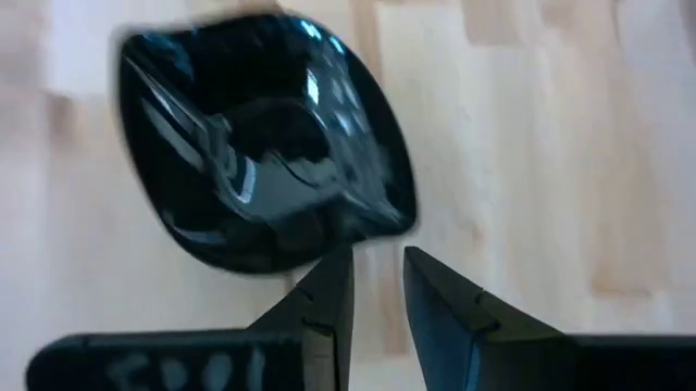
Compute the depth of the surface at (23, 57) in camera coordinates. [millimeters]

131 millimetres

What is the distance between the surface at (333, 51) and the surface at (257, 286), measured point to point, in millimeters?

90 millimetres

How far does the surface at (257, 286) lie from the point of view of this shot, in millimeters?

133 millimetres

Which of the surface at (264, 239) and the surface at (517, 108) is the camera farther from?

the surface at (517, 108)

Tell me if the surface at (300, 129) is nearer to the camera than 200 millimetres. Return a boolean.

true

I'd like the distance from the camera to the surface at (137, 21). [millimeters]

140 millimetres

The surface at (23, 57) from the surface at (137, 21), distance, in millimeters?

42 millimetres

